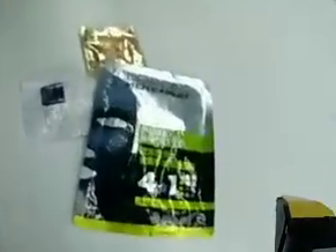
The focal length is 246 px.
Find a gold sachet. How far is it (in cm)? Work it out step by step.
Position in the image: (111, 46)
Edges: (81, 50), (139, 43)
Span in pixels = sqrt((139 - 81)**2 + (50 - 43)**2) = 58 px
True span ~ 6.6 cm
Depth = focal length * true span / span in pixels = 246 * 6.6 / 58 = 28.0 cm
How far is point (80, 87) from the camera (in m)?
0.229
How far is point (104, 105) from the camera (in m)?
0.223
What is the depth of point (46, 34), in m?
0.253
